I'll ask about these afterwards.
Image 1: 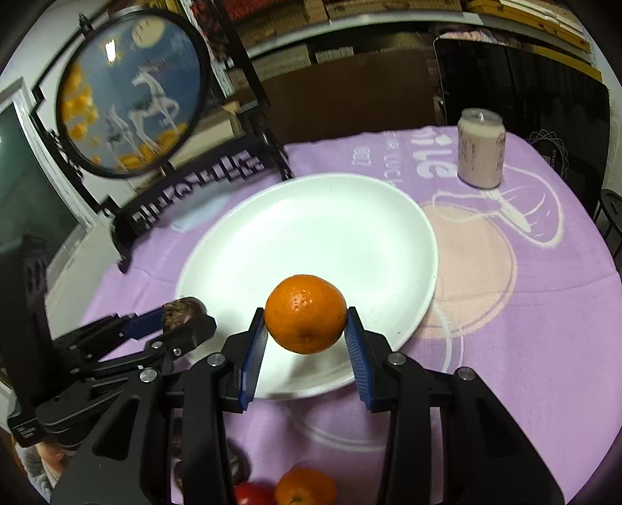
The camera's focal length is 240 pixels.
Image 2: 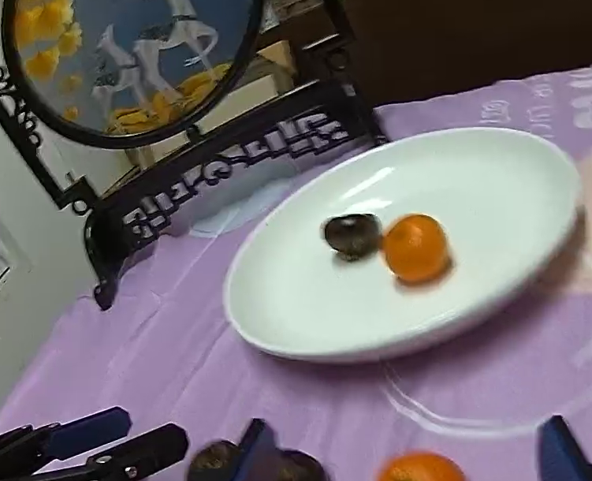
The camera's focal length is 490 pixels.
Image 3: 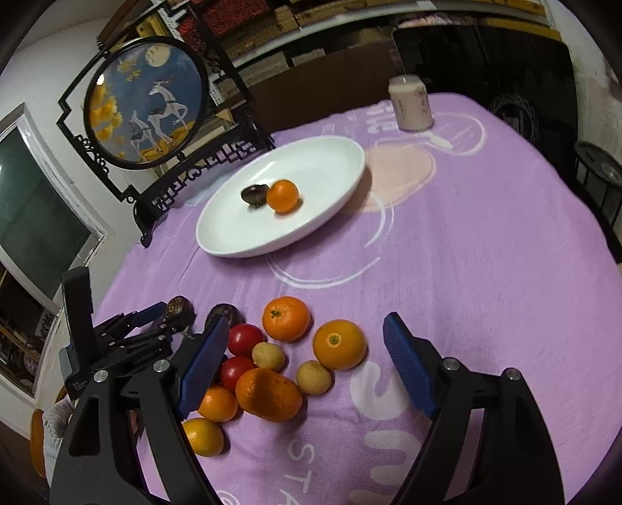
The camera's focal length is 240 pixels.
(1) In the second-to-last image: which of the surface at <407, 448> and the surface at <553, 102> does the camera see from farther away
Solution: The surface at <553, 102>
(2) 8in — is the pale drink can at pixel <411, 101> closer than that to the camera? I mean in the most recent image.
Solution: No
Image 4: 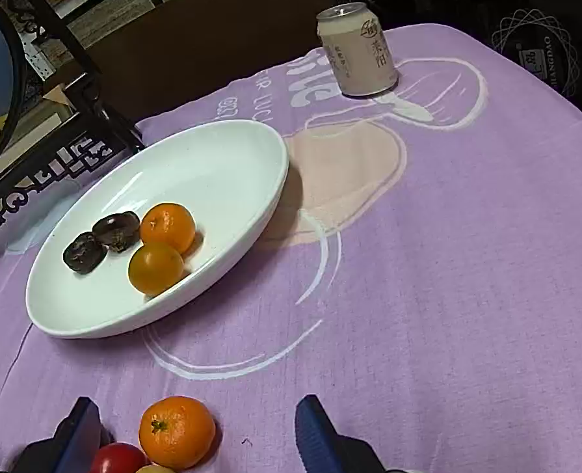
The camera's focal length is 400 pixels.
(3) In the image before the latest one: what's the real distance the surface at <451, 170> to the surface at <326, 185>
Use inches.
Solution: 6.4in
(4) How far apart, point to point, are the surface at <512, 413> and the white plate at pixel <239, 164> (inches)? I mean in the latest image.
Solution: 11.4in
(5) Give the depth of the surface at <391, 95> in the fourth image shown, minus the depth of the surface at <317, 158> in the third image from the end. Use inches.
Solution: -7.5in
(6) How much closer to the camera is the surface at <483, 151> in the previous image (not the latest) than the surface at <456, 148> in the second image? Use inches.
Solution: 6.4in
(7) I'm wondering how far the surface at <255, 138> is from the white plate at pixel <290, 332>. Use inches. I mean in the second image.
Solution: 11.5in
